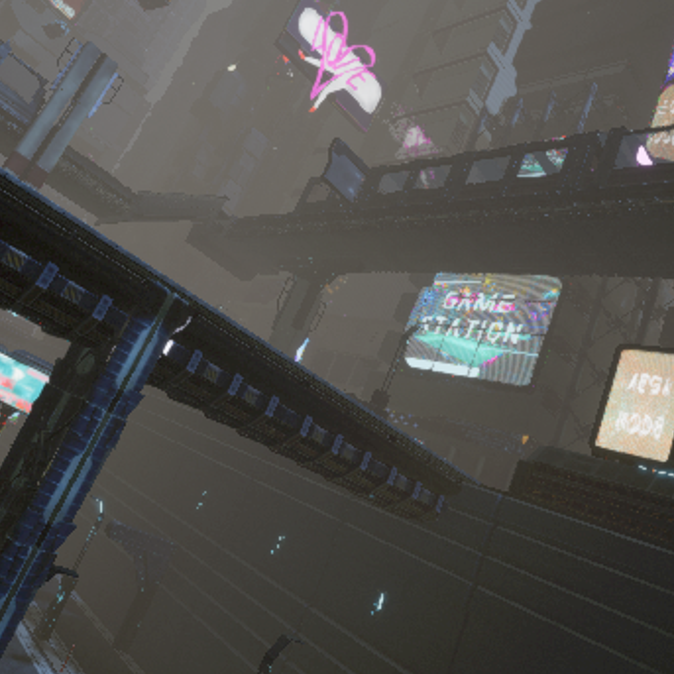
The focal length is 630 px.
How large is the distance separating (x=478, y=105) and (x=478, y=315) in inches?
1149

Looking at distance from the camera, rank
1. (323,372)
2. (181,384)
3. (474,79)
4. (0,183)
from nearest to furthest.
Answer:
(0,183) < (181,384) < (323,372) < (474,79)

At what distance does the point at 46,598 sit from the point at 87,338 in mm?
22686

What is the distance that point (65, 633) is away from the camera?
27578 millimetres

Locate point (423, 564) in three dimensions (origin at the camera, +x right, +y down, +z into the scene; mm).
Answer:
(2715, 7355, 21739)

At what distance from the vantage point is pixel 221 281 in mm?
74162

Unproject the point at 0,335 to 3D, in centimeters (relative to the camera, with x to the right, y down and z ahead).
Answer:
(-3177, -34, 5701)

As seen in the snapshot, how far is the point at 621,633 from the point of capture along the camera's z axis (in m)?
17.4

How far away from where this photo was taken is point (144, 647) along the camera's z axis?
2879cm

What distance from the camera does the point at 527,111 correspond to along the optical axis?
46.7 m

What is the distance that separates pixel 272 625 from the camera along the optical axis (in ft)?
80.6

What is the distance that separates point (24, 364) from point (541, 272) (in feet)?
75.0

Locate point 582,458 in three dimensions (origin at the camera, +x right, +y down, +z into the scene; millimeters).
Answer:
(7626, 3707, 20960)

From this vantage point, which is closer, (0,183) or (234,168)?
(0,183)

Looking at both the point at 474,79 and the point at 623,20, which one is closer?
the point at 623,20

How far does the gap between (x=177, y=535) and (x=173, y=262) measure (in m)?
50.0

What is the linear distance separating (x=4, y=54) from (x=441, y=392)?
103 ft

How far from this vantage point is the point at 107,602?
3204 cm

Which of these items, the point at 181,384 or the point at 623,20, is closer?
the point at 181,384

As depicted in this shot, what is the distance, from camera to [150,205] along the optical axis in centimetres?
3969

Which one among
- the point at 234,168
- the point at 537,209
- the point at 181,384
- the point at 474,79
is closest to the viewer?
the point at 181,384

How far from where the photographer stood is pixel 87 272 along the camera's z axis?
1276 cm

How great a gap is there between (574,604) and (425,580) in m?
4.77
